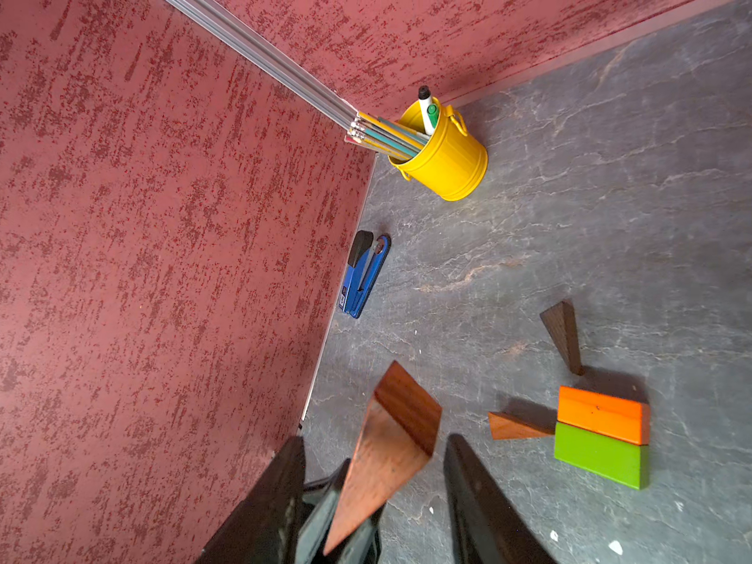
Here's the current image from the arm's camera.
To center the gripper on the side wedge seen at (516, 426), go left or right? right
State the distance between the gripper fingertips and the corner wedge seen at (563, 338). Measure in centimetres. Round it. roughly 28 centimetres
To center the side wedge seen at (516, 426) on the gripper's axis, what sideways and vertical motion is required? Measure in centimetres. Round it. right 14 centimetres, then down 18 centimetres
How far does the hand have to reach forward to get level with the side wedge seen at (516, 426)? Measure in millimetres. roughly 157 millimetres
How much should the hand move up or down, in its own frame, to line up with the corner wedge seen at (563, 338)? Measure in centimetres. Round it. down 10 centimetres
